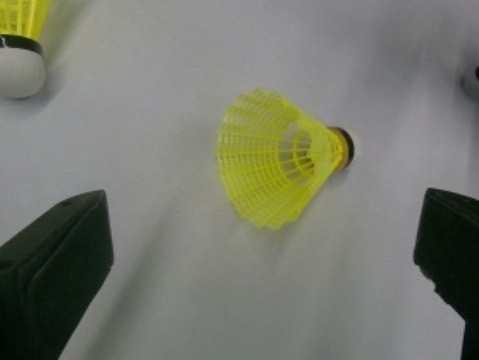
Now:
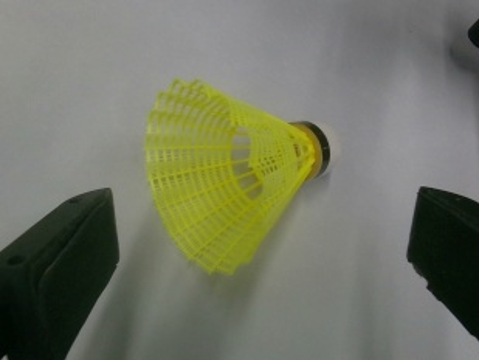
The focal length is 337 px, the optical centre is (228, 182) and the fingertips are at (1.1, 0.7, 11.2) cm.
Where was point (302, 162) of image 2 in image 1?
[334, 158]
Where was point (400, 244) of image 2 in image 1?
[407, 243]
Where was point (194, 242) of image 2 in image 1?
[246, 206]
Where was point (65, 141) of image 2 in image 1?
[156, 119]
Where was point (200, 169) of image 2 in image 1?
[255, 153]
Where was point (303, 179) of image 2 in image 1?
[332, 171]
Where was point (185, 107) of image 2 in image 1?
[255, 106]
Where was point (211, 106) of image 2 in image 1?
[274, 108]
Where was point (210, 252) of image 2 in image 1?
[259, 213]
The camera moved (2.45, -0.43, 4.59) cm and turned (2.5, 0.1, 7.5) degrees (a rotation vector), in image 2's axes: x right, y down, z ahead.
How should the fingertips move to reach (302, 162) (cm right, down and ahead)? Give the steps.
Match in image 1: (334, 158)
Lens distortion: small
Corrected for the turn = (334, 158) rotated by (-2.5, -0.1, -7.5) degrees = (330, 159)
Disparity in x = 330 - 302 = 28 px
Pixels from centre = 330 - 228 = 102 px
Depth = (focal length * move right - pixels from centre * move ahead) / disparity = (337 * 2.45 - 102 * 4.59) / 28 = (825.65 - 468.18) / 28 = 357.47 / 28 = 12.8 cm
Right of the camera = (x - centre x) * depth / focal length = (302 - 228) * 12.8 / 337 = 2.8 cm
Down from the camera = (y - centre y) * depth / focal length = (162 - 182) * 12.8 / 337 = -0.8 cm
From the fingertips = (right, down, depth) - fingertips = (2.8, -0.8, 12.8) - (1.1, 0.7, 11.2) = (1.7, -1.5, 1.6) cm
Between the fingers? no
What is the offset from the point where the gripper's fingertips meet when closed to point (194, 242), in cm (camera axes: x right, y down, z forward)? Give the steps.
Match in image 1: (246, 206)
Lens distortion: small
Corrected for the turn = (246, 206) rotated by (-2.5, -0.1, -7.5) degrees = (249, 218)
Disparity in x = 249 - 194 = 55 px
Pixels from centre = 249 - 228 = 21 px
Depth = (focal length * move right - pixels from centre * move ahead) / disparity = (337 * 2.45 - 21 * 4.59) / 55 = (825.65 - 96.39) / 55 = 729.26 / 55 = 13.3 cm
Right of the camera = (x - centre x) * depth / focal length = (194 - 228) * 13.3 / 337 = -1.3 cm
Down from the camera = (y - centre y) * depth / focal length = (242 - 182) * 13.3 / 337 = 2.4 cm
From the fingertips = (right, down, depth) - fingertips = (-1.3, 2.4, 13.3) - (1.1, 0.7, 11.2) = (-2.4, 1.7, 2.1) cm
Between the fingers? no
